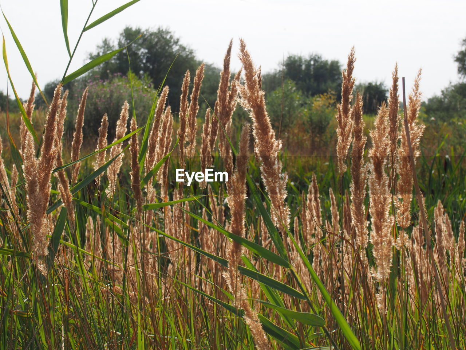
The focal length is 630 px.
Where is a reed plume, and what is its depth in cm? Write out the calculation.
Location: (264, 141)
Endpoints: (241, 41), (287, 246)
Span in the image = √((287 - 241)² + (246 - 41)²) = 210 px
Real span ≈ 21.9 cm
Distance = focal length · real span / span in the image = 630 · 21.9 / 210 = 65.7 cm
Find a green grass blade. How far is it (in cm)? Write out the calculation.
Location: (246, 243)
Endpoints: (181, 208), (291, 266)
Span in the image = √((291 - 181)² + (266 - 208)²) = 124 px
Real span ≈ 13.1 cm
Distance = focal length · real span / span in the image = 630 · 13.1 / 124 = 66.6 cm
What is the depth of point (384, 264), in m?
0.74
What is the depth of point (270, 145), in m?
0.65
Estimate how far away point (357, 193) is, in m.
0.73
